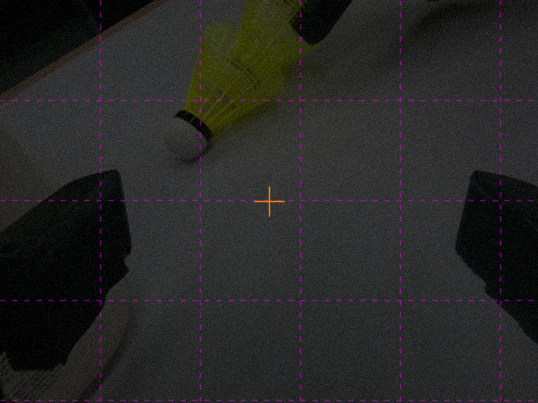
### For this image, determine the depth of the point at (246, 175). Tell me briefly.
Around 213 mm.

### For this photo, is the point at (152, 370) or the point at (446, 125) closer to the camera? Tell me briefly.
The point at (152, 370), it seems.

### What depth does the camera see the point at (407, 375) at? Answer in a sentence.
That's 122 mm.

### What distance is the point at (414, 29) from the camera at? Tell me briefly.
Around 302 mm.

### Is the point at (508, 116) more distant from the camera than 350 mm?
Nope.

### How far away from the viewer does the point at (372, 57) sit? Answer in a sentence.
It's about 281 mm away.

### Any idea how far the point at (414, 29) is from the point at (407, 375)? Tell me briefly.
roughly 280 mm

